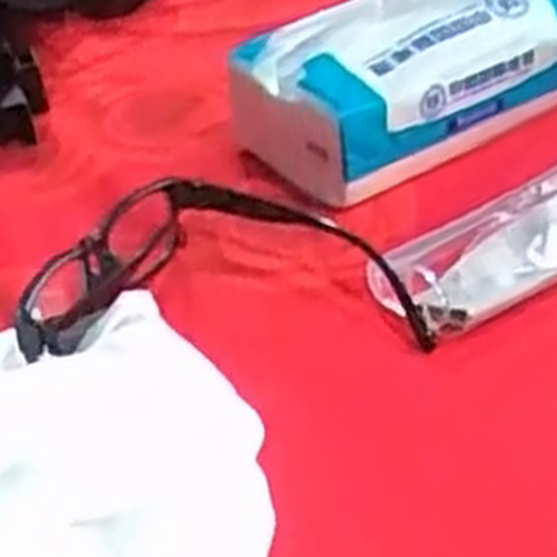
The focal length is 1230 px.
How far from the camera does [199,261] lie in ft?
1.742

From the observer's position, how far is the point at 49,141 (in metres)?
0.619

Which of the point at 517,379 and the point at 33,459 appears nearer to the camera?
the point at 33,459

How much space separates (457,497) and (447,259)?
0.121 metres

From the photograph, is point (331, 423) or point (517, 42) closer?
point (331, 423)

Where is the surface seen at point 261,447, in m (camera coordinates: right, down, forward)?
(-0.006, 0.056, 0.403)

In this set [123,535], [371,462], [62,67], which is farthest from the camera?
[62,67]

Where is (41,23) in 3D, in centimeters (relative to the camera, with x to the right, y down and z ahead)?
(-13.4, -14.5, 70.8)

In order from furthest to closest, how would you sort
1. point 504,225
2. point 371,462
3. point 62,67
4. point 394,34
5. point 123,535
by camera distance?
point 62,67
point 394,34
point 504,225
point 371,462
point 123,535

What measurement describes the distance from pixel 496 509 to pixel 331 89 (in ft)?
0.691

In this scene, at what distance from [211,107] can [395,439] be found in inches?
10.07

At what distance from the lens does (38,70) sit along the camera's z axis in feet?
2.096

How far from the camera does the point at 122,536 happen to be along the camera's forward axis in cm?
36.5

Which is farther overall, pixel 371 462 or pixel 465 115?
pixel 465 115

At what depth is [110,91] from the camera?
65.3 cm

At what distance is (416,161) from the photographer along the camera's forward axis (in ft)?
1.775

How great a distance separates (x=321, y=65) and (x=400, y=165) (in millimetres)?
55

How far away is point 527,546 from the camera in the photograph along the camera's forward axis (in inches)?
14.59

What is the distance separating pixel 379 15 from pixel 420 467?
218mm

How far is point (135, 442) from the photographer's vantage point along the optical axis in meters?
0.384

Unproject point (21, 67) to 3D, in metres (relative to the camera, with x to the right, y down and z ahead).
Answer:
(-0.131, -0.108, 0.636)

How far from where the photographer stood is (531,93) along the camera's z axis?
0.557m

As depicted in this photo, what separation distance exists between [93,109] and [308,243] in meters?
0.181
